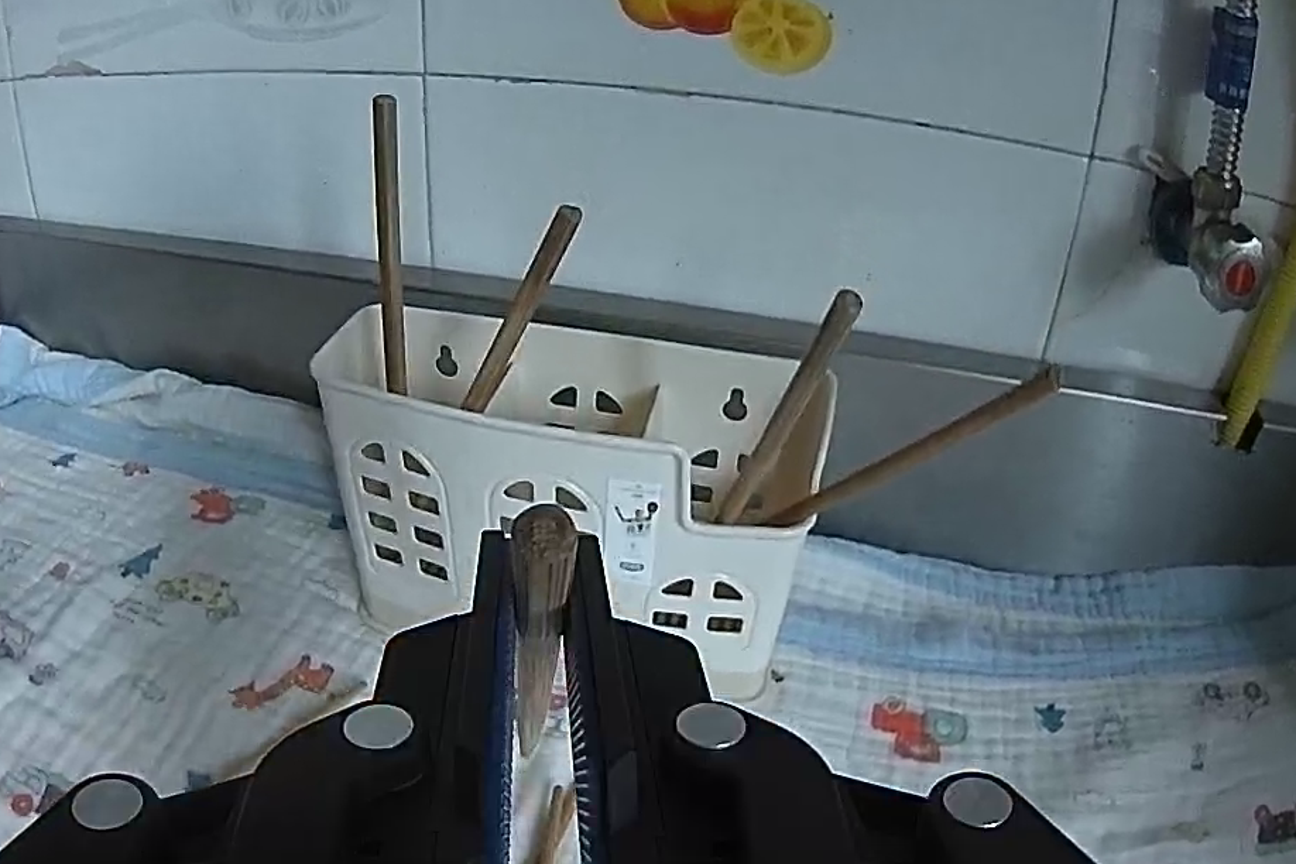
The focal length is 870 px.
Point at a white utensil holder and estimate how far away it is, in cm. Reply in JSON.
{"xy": [603, 442], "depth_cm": 29.0}
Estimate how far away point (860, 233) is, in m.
0.393
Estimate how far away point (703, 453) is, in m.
0.358
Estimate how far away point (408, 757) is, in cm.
7.2
